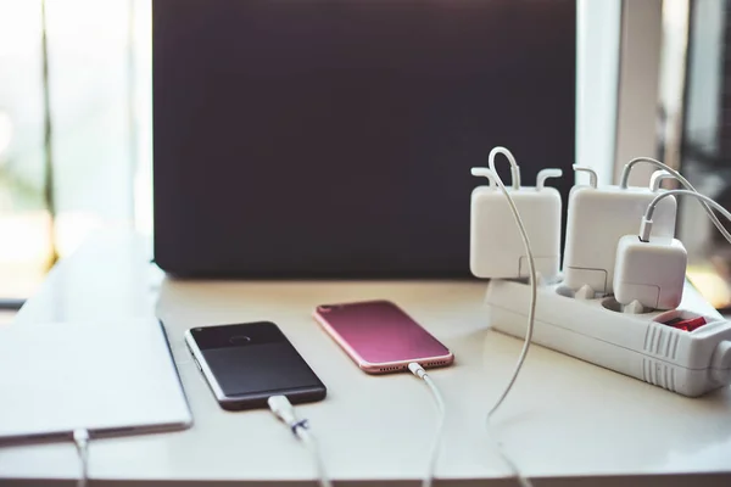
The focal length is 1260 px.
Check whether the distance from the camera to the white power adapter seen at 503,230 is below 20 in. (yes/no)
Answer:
No.
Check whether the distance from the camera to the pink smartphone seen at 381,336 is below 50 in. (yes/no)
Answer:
Yes.
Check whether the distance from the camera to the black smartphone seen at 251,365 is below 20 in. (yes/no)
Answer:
No.
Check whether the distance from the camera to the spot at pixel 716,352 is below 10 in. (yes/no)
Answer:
No.
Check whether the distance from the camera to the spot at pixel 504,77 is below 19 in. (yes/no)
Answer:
No.
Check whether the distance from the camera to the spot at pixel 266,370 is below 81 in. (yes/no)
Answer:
Yes.
